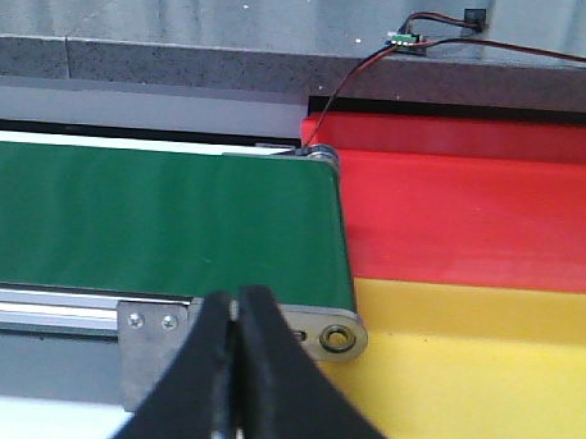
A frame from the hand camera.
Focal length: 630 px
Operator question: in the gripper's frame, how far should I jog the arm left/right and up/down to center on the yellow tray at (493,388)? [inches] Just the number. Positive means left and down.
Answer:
[-5.3, 6.2]
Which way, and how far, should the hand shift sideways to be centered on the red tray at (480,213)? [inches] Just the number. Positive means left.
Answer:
-7.5
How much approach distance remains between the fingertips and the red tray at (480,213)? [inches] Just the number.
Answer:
14.1
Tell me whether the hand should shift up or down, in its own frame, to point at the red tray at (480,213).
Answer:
down
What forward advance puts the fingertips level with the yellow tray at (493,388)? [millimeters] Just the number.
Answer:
177
